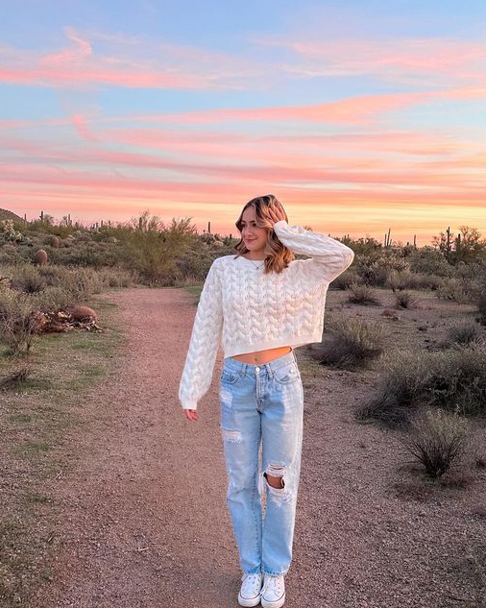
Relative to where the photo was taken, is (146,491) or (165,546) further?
(146,491)

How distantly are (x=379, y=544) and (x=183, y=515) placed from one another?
1.46 m

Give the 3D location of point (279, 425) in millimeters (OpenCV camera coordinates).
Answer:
(194, 642, 3513)

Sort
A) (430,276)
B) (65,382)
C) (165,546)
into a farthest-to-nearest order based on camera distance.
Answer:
1. (430,276)
2. (65,382)
3. (165,546)

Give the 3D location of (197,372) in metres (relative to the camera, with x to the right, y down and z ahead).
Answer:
(-0.26, 0.39, 3.77)

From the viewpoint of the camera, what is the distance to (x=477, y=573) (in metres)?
3.97

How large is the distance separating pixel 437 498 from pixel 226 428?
2542mm

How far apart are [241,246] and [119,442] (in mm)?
3645

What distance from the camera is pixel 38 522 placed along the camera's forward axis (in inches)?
190

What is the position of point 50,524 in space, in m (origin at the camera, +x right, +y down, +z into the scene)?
(-1.37, 1.57, 4.82)

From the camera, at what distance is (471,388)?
7685mm

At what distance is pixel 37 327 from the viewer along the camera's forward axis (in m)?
11.0

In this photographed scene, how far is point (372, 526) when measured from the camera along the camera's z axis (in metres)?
4.88

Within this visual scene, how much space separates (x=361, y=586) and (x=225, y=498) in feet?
5.19

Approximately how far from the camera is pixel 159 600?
12.9ft

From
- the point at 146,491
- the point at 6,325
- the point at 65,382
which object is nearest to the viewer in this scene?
the point at 146,491

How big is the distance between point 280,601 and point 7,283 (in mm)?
11250

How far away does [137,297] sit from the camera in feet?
58.3

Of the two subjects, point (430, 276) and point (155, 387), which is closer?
point (155, 387)

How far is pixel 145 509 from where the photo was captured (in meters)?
5.11

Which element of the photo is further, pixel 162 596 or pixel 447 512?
pixel 447 512

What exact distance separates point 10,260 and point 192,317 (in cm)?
1198

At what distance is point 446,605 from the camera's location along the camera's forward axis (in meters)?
3.86
